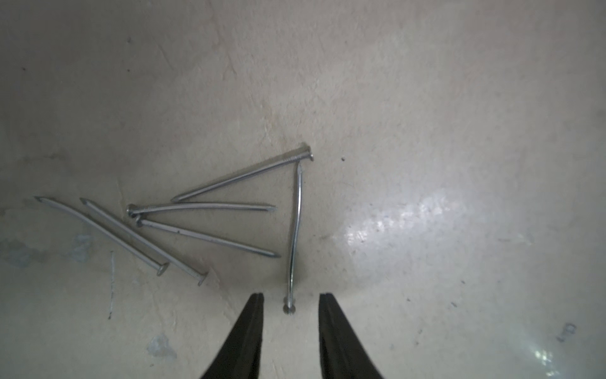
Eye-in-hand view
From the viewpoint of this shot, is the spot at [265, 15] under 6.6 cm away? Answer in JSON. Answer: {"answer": false}
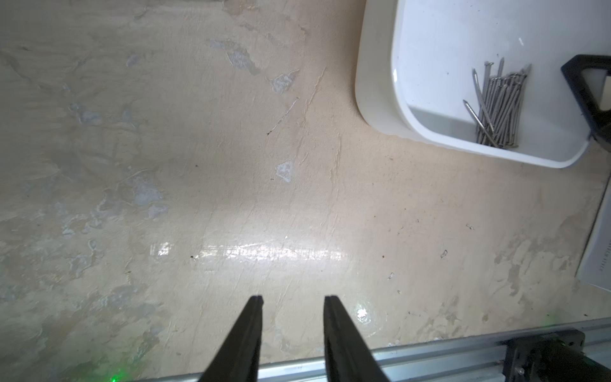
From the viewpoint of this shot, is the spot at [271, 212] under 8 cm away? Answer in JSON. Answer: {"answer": false}
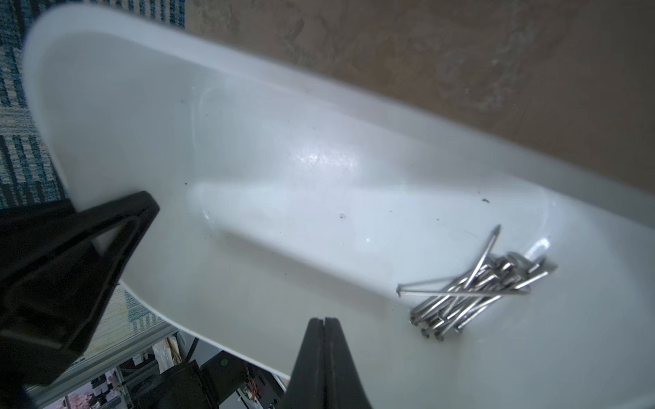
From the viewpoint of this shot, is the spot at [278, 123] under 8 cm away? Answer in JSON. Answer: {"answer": false}
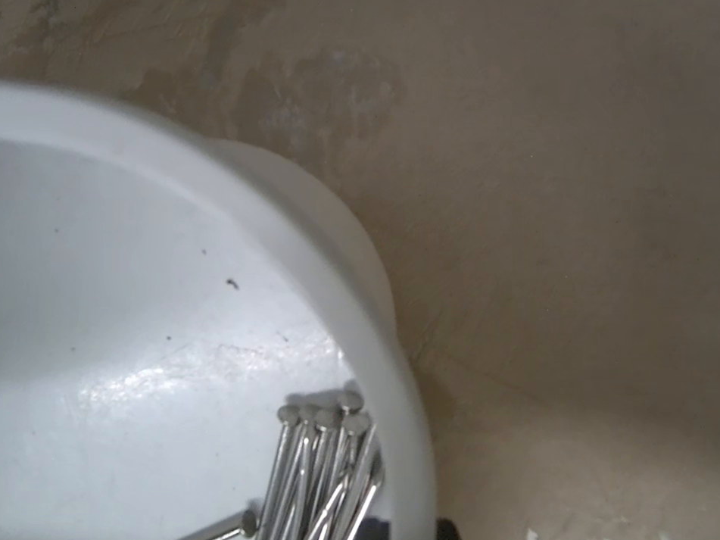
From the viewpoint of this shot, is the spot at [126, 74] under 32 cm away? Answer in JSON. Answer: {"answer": true}
